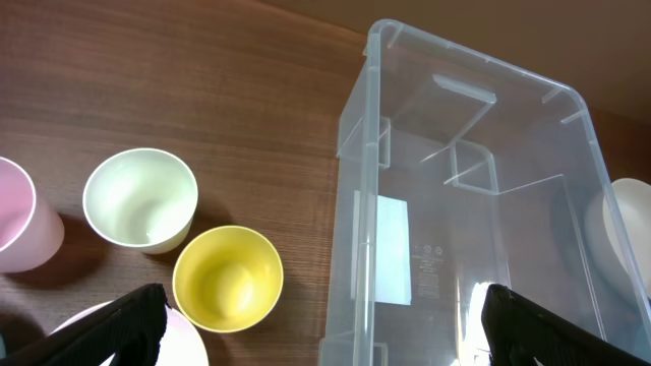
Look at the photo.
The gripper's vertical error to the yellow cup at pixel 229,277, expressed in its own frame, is 5.6 inches down.
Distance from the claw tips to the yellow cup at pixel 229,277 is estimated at 9.3 inches.
